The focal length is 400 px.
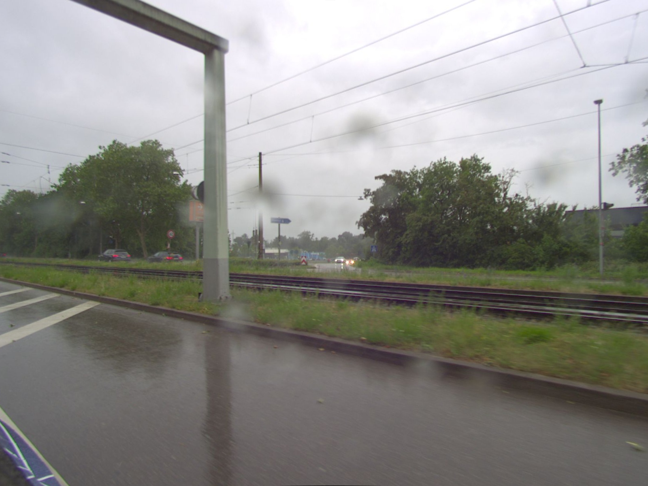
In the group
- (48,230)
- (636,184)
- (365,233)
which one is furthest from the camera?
(48,230)

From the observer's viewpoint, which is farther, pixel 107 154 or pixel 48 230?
pixel 48 230

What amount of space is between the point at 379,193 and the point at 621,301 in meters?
41.5

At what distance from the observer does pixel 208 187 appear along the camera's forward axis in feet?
30.5

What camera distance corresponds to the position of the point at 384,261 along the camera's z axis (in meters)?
50.9

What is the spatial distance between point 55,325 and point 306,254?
28941 mm

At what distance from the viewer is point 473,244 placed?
120ft

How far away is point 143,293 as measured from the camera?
1164cm

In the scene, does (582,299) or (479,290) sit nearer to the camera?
(582,299)

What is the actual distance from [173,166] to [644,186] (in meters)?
63.2

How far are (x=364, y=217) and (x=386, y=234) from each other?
4.18m

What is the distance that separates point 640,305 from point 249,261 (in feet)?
145

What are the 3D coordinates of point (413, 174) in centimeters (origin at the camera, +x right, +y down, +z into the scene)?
(1064, -784, 4742)

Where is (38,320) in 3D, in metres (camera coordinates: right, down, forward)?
(-6.28, 1.65, 9.05)

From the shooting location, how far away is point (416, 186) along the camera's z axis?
47.0 metres

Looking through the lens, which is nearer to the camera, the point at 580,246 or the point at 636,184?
the point at 636,184

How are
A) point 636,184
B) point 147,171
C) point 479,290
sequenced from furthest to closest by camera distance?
1. point 147,171
2. point 636,184
3. point 479,290

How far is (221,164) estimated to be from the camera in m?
9.26

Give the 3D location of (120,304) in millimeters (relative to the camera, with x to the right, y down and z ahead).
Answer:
(-5177, 1522, 10423)

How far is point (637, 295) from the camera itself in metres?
10.5

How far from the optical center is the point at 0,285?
1986cm

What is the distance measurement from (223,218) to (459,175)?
38.0 metres

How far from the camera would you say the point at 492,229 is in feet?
113
